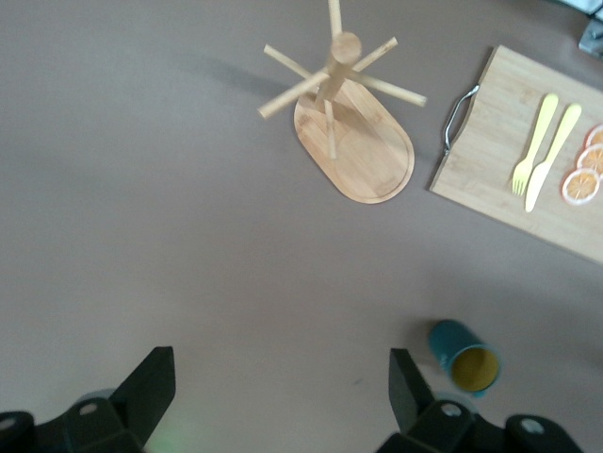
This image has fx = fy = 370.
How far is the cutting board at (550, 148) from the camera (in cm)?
56.1
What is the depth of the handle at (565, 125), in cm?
53.8
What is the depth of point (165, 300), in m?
0.626
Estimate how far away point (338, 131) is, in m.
0.573
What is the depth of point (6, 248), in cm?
60.4
